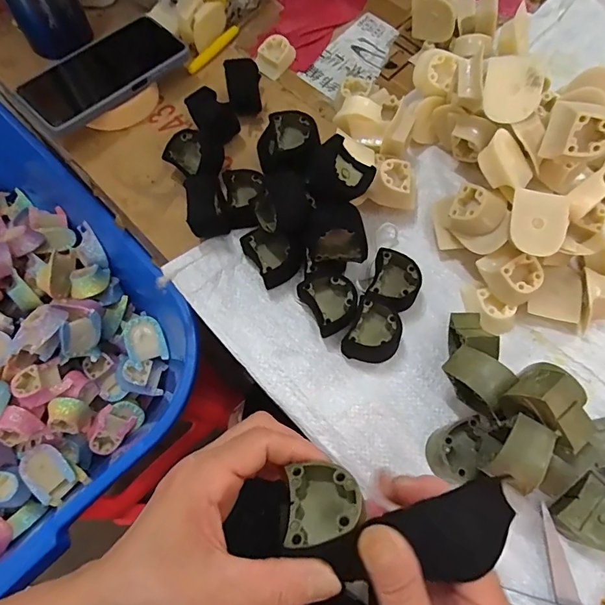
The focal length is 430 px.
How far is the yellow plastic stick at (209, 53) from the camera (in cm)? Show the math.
Opposite edges: (188, 72), (238, 27)
True size ≈ 7.6 cm
Size in pixels = √((238 − 188)² + (72 − 27)²) = 67 px
Depth = focal length × true size / size in pixels = 430 × 7.6 / 67 = 48.8 cm
